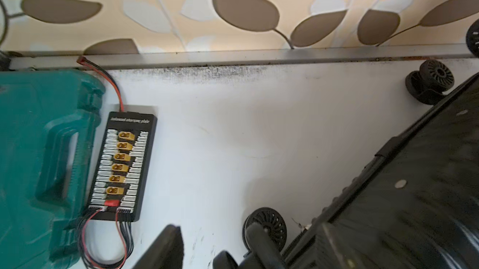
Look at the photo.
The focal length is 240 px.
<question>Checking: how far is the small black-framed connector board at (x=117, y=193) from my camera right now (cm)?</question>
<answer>about 32.3 centimeters</answer>
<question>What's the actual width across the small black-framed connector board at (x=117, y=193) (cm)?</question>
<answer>about 7.1 centimeters</answer>
